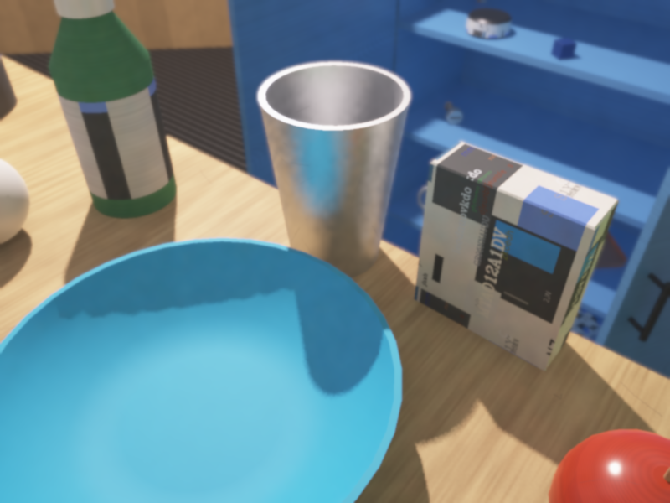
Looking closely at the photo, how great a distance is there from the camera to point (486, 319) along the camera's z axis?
0.975ft

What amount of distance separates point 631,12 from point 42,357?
52.32 inches

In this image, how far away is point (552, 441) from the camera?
10.23 inches

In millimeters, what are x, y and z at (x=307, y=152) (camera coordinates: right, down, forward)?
(-13, -47, 276)

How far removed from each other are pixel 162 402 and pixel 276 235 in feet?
0.44

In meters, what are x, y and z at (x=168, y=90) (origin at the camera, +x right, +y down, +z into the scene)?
(-0.760, -0.737, 2.693)

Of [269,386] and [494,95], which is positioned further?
[494,95]

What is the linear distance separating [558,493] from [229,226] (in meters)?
0.25

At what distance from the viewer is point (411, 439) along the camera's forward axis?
10.27 inches

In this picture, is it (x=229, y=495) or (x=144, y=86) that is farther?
(x=144, y=86)

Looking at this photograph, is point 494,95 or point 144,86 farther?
point 494,95

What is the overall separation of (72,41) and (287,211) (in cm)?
14.9

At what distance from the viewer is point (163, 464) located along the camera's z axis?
24.7cm

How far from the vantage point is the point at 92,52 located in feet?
1.05

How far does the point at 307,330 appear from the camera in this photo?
0.961 feet

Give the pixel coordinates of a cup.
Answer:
(335, 161)

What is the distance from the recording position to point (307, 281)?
0.30 metres

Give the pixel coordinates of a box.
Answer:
(508, 250)

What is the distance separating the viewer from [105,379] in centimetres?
27.8
